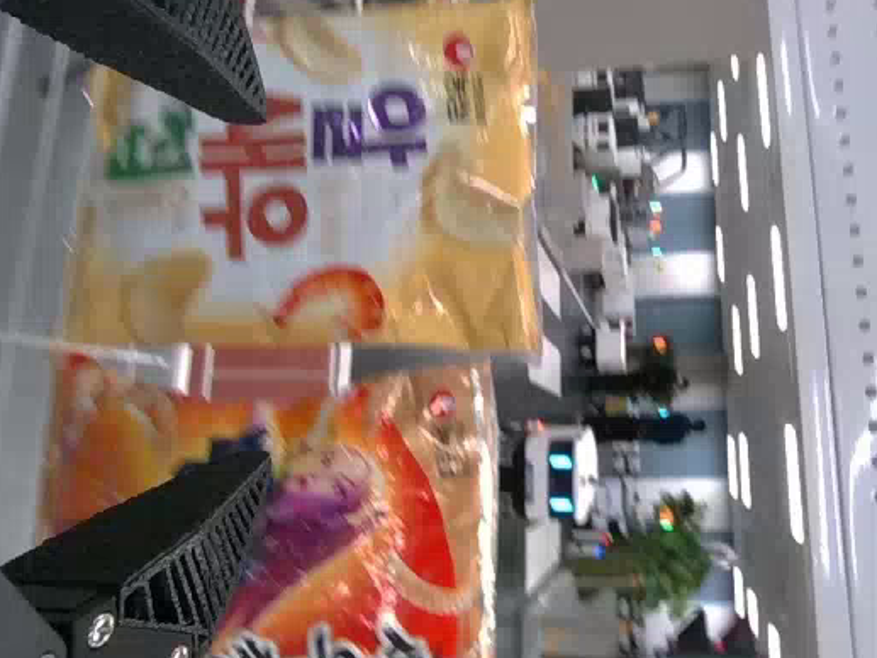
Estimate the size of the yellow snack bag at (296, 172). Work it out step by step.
Real size ~ 20.6 cm
Edge pixels: (95, 172), (533, 172)
Apparent size = 533 - 95 = 438 px
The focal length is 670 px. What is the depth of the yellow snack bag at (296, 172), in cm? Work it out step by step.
Depth = focal length * real size / apparent size = 670 * 20.6 / 438 = 31.5 cm
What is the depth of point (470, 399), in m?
0.323
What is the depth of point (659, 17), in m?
2.186
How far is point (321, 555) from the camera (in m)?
0.282
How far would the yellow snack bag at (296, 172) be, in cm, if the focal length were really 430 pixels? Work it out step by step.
Depth = focal length * real size / apparent size = 430 * 20.6 / 438 = 20.2 cm
